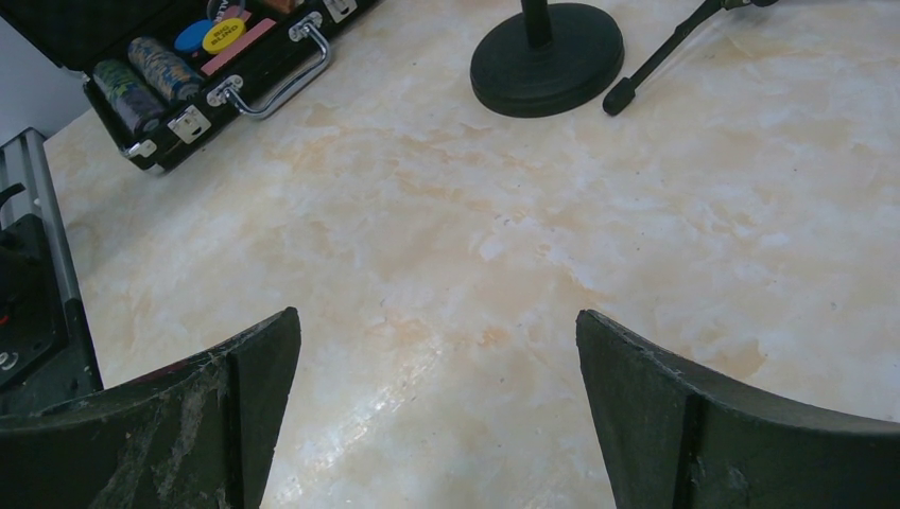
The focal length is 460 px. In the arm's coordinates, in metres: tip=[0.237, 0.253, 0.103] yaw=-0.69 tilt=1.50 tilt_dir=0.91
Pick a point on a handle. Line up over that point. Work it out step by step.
Handle: pixel (305, 31)
Where the gripper would land: (496, 407)
Gap right in the image: about -0.150 m
Gap up in the image: about 0.343 m
Image right, in the arm's axes = (cos(yaw), sin(yaw)) = (cos(-0.69), sin(-0.69)) = (0.771, -0.637)
Image up, in the arm's axes = (-sin(yaw), cos(yaw)) = (0.637, 0.771)
Move = gap right * image right + gap up * image up = -0.150 * (0.771, -0.637) + 0.343 * (0.637, 0.771) = (0.103, 0.360) m
Target = tip + move = (0.237, 0.253) + (0.103, 0.360) = (0.340, 0.613) m
Distance to move = sqrt(0.103^2 + 0.360^2) = 0.374 m
Lined up to begin with (within 0.02 m)? 0.374 >= 0.02, so no
